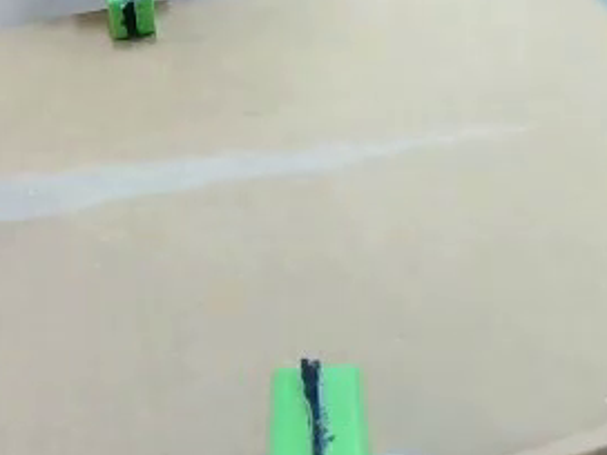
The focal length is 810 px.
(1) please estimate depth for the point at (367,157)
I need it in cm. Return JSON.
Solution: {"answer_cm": 23.7}
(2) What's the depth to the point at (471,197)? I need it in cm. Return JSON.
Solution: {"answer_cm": 22.2}
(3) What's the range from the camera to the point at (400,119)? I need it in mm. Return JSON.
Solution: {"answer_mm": 252}
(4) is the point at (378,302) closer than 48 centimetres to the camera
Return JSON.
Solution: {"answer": true}
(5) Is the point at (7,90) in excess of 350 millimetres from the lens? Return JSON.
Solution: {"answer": false}
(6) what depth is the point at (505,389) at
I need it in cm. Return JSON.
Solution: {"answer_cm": 17.4}
